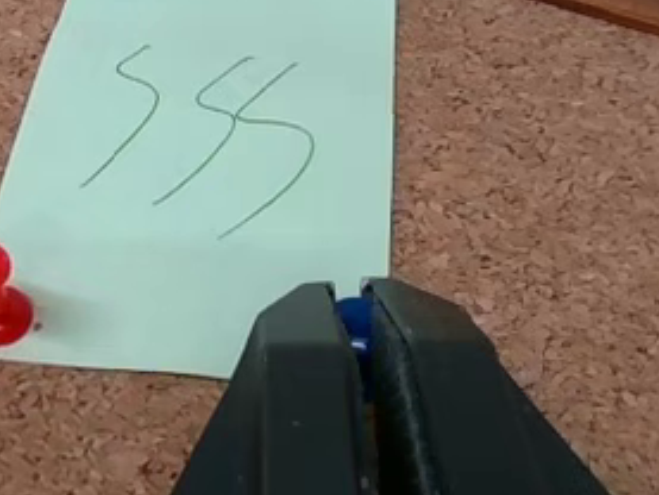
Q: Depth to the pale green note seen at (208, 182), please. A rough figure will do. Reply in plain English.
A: In camera coordinates, the pale green note seen at (208, 182) has a depth of 121 millimetres.
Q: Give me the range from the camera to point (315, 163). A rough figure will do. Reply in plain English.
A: Point (315, 163) sits 125 millimetres from the camera.
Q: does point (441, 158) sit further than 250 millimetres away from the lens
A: No
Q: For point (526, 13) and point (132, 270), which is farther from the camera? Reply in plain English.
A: Comparing how far point (526, 13) and point (132, 270) are from the camera, the farther is point (526, 13).
